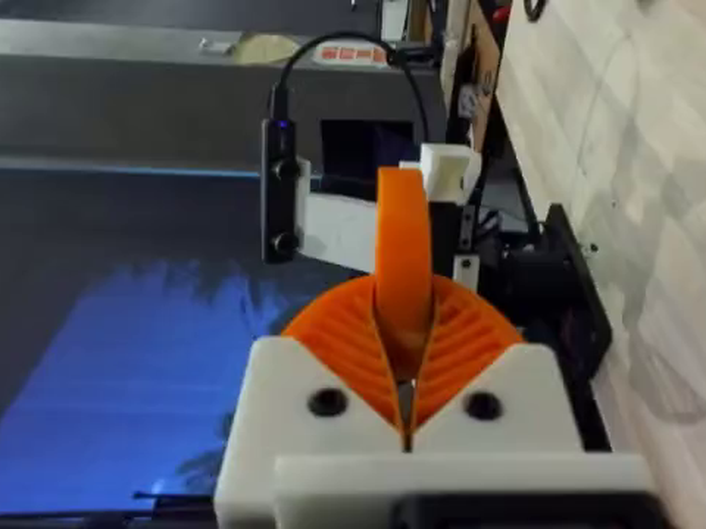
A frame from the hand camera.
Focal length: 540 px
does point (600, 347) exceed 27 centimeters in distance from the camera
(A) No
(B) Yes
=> (B)
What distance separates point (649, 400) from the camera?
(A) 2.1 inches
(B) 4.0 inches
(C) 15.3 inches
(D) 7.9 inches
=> (C)
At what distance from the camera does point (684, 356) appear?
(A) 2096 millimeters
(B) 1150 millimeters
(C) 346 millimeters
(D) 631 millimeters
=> (C)
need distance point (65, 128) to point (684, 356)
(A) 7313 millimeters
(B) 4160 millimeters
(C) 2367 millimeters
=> (B)
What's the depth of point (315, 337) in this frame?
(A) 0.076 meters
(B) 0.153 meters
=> (B)
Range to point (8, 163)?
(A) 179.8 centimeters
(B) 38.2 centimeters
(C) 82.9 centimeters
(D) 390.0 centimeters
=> (D)
